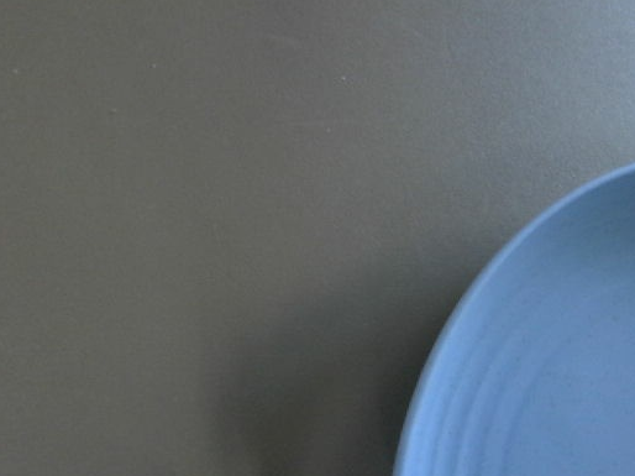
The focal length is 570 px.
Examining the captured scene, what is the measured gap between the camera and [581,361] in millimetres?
186

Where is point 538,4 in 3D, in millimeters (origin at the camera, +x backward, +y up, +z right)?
(-203, 83, 78)

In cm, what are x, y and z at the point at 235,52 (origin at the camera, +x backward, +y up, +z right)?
(-17.8, 5.7, -2.5)

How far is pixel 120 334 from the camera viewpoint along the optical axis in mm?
162

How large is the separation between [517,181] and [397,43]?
6.1 cm

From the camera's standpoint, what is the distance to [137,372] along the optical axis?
6.38 inches

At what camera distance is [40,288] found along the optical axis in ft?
0.52

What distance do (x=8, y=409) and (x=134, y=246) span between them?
0.175ft

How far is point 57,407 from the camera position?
6.18 inches

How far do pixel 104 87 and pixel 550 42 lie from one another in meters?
0.15

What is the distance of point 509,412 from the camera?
0.18 meters

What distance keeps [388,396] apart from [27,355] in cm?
10.3

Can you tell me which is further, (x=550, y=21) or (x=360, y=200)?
(x=550, y=21)

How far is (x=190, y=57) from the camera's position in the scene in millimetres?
176

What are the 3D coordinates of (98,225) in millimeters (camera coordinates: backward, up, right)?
(-165, 3, -61)

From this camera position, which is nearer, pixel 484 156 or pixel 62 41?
pixel 62 41

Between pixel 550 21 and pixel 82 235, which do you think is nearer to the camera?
pixel 82 235

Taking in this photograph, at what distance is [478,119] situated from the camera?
0.19 m

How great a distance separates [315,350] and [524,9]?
0.457 ft

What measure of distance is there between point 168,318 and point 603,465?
0.485 ft

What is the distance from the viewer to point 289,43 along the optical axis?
18.2 centimetres
